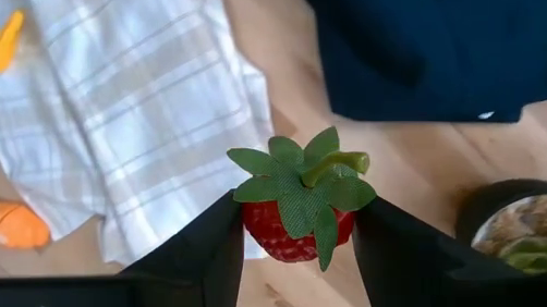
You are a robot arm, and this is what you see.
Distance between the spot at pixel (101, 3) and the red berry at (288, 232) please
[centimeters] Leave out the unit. 26.0
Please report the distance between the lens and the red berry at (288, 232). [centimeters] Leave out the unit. 9.1
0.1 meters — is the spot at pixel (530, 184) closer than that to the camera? No.
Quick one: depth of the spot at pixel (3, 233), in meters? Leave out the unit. 0.340
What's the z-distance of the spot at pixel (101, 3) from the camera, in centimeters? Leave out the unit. 26.6
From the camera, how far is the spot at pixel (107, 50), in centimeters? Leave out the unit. 27.8
